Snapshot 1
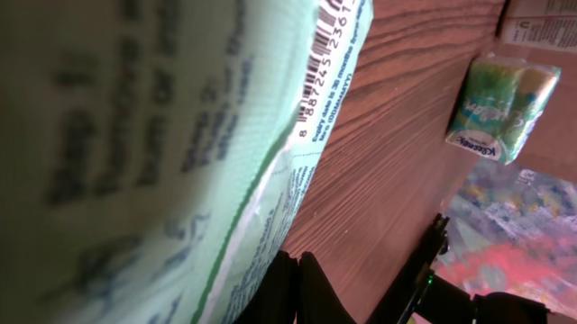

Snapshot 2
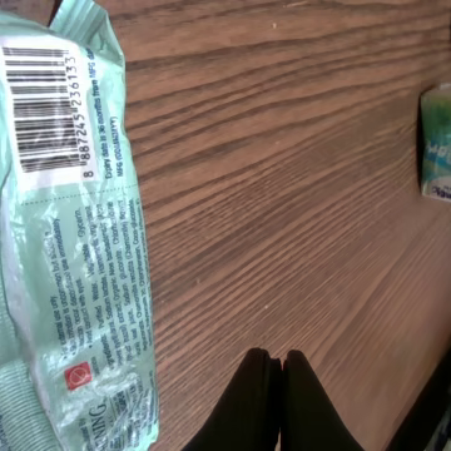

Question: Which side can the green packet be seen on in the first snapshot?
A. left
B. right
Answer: B

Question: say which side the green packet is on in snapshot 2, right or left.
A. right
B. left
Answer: B

